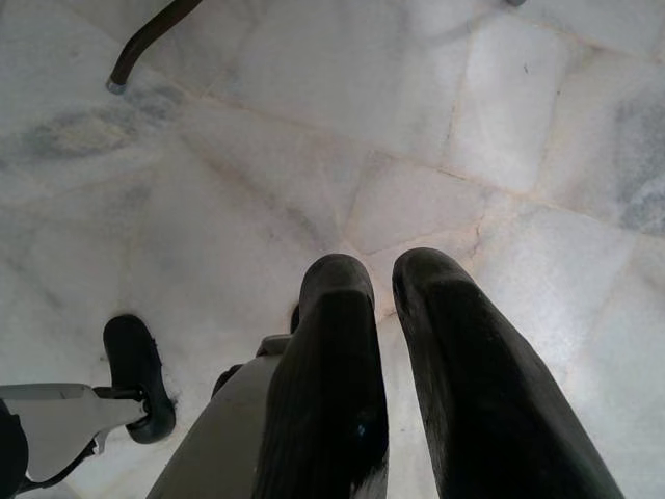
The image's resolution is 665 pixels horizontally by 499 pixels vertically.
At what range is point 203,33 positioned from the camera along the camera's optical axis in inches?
25.11

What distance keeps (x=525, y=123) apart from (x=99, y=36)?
0.664m

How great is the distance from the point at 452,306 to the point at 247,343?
1.977 feet

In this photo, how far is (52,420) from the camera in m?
0.390

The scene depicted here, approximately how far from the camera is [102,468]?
25.37 inches

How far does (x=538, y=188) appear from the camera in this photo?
63.0 cm

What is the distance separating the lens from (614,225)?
24.81 inches

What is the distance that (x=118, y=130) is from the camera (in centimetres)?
64.3

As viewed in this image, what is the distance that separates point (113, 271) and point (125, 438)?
10.07 inches

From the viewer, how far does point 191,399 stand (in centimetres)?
63.9

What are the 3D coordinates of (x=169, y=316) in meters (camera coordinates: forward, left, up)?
(0.639, 0.247, -0.108)

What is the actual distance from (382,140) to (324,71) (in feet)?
0.452

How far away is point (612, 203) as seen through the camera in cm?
63.0

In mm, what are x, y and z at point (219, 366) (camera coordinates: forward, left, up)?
(637, 171, -184)

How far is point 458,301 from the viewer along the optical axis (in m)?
0.070

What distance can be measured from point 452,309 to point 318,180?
0.579 m

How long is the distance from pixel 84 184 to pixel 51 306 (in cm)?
19.5

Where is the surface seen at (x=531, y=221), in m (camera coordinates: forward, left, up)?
(0.631, -0.301, 0.036)
